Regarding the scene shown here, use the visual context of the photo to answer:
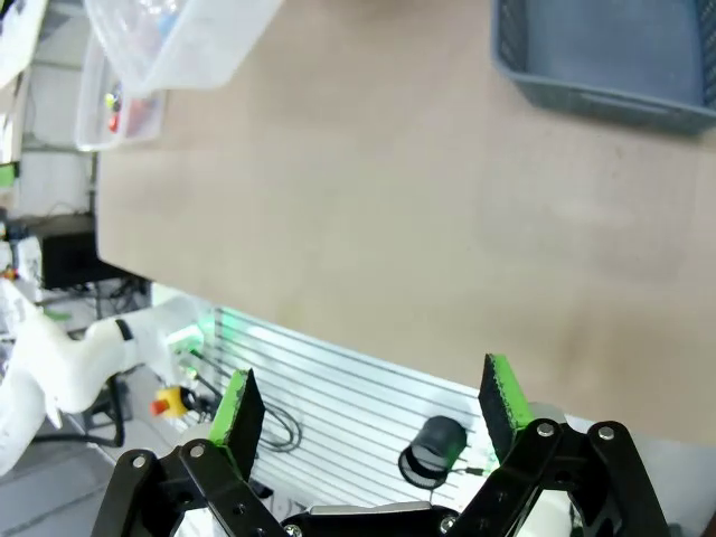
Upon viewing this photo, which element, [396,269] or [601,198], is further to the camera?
[396,269]

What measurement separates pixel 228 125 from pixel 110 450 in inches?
150.14

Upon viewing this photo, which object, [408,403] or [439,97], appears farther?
[408,403]

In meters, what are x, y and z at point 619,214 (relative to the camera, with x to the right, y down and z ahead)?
(0.261, -0.063, 0.347)

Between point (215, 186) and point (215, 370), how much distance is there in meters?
0.451

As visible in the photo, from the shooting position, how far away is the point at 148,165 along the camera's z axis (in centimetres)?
68.5

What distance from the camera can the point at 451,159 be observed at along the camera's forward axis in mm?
424

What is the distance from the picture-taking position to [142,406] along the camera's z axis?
2526 millimetres

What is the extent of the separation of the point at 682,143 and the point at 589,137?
0.105m

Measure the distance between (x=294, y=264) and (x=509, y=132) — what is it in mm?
320

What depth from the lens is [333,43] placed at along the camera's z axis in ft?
1.530

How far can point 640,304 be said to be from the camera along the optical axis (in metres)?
0.347

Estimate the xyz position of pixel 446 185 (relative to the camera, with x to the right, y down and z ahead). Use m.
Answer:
(0.096, -0.100, 0.431)

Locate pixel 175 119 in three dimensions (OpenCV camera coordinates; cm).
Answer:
(-32.4, -27.8, 63.1)

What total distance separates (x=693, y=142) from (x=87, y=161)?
2.911 metres

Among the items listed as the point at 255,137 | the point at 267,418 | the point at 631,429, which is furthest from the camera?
the point at 267,418

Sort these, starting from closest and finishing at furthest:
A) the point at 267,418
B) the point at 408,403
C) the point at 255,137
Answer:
the point at 255,137
the point at 408,403
the point at 267,418

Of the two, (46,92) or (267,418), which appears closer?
(267,418)

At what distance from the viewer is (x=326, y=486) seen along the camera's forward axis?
775 mm

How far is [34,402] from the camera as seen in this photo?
0.578m

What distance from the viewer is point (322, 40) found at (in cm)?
47.3

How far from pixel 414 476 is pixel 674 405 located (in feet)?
1.253

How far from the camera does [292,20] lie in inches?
19.27
